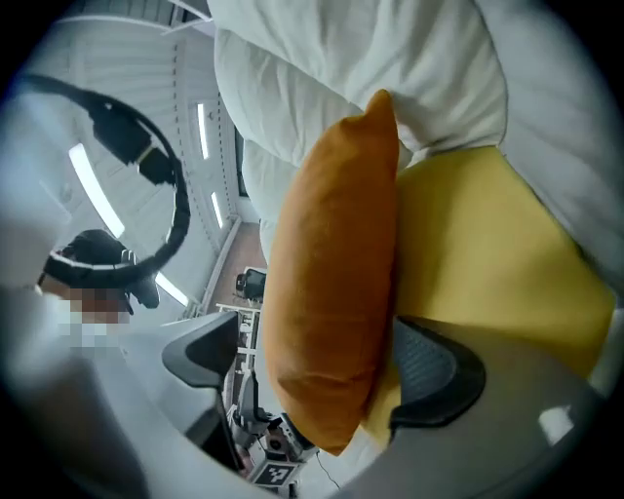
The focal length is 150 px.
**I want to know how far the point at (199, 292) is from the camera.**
It's 345.9 centimetres away.

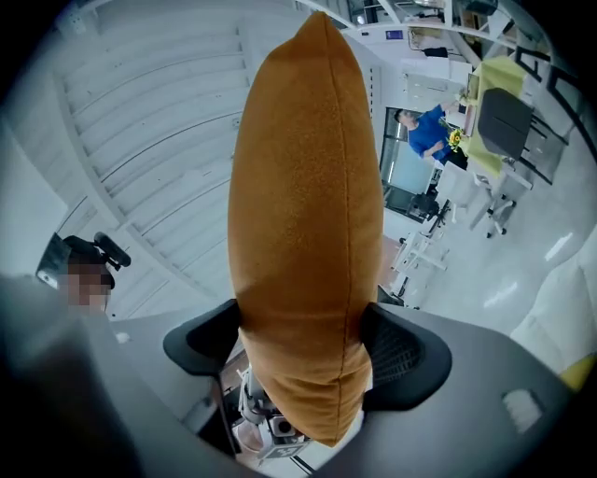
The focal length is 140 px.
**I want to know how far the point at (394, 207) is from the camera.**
It's 453.8 centimetres away.

